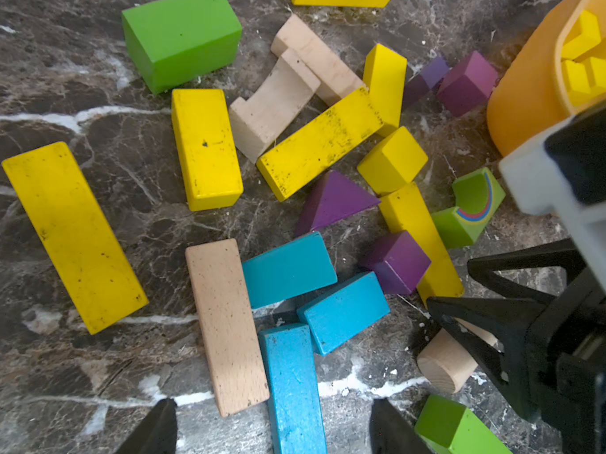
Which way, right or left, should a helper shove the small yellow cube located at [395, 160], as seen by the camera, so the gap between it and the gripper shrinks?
left
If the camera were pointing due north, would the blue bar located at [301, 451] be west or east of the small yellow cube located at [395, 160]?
west
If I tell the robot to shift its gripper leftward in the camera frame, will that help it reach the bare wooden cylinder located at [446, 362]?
no
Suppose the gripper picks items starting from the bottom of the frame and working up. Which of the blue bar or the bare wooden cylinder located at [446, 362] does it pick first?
the blue bar
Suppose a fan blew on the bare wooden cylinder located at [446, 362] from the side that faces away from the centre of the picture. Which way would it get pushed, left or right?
left
